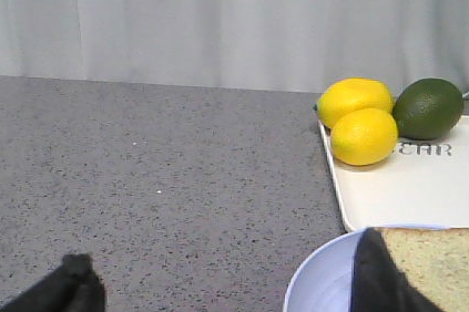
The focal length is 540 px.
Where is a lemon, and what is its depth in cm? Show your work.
Position in the image: (364, 137)
Opposite edges: (330, 143), (396, 130)
Apparent size = √((396 − 330)² + (143 − 130)²) = 67 px
Actual size ≈ 6.6 cm
Distance = focal length × actual size / apparent size = 540 × 6.6 / 67 = 53.2 cm
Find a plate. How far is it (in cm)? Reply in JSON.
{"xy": [317, 299], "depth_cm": 36.7}
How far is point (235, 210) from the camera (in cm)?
47.8
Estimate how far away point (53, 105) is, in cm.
66.0
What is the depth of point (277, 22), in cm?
69.0
